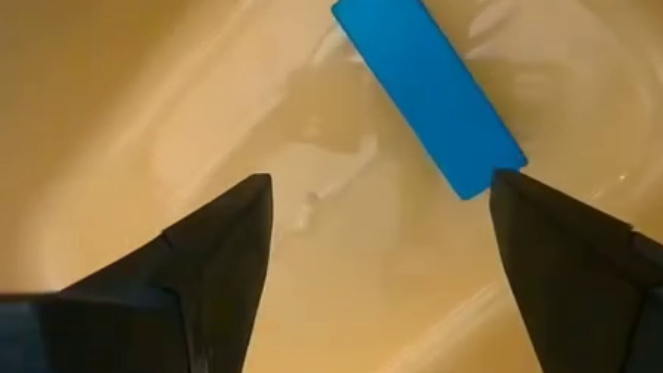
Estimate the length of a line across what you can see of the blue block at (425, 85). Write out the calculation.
Actual size ≈ 2.2 cm
Endpoints: (397, 105), (462, 61)
Size in pixels = √((462 - 397)² + (105 - 61)²) = 78 px
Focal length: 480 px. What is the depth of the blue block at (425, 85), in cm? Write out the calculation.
Distance = focal length · actual size / size in pixels = 480 · 2.2 / 78 = 13.5 cm
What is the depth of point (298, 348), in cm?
18.4
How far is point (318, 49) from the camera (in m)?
0.16
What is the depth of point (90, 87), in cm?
14.8
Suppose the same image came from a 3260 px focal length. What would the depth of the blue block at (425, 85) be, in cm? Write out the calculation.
Distance = focal length · actual size / size in pixels = 3260 · 2.2 / 78 = 91.9 cm
